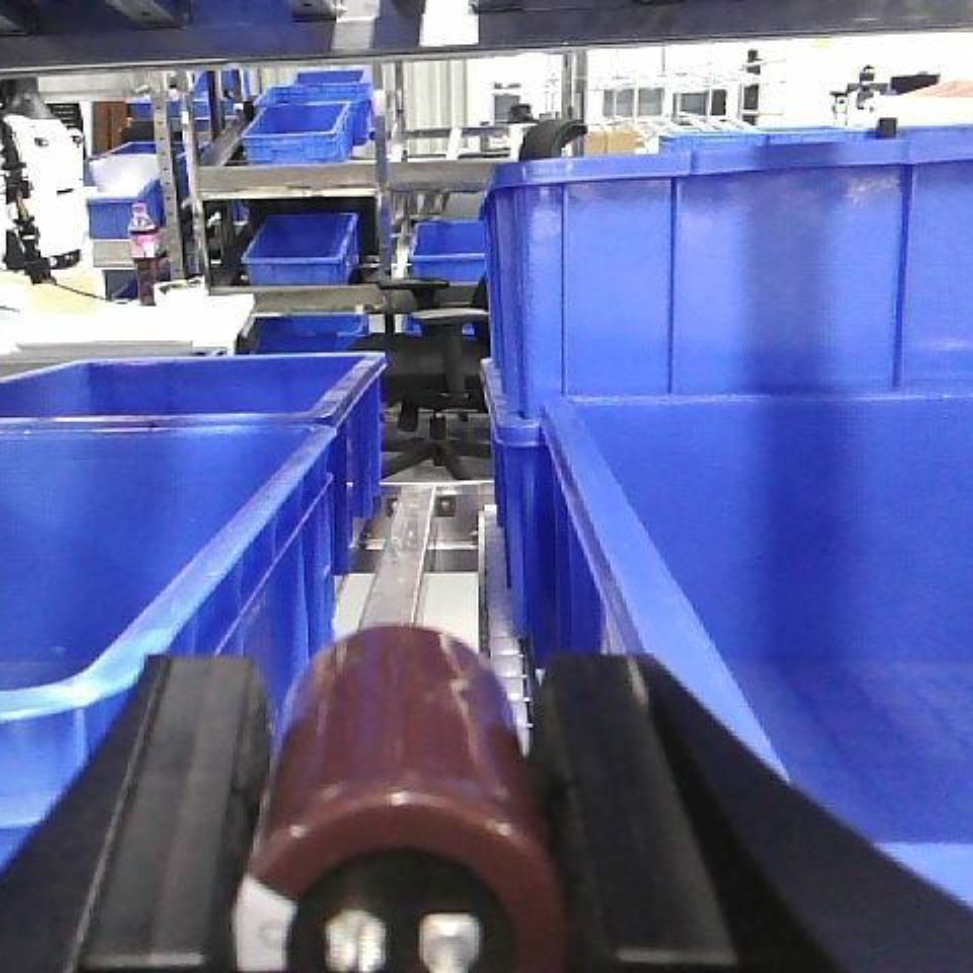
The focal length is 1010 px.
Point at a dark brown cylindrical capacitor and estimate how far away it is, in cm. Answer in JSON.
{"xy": [400, 811], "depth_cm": 8.6}
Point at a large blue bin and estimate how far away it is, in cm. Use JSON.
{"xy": [828, 558], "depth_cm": 58.9}
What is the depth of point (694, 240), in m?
0.609
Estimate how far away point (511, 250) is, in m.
0.636
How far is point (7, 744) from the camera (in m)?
0.232
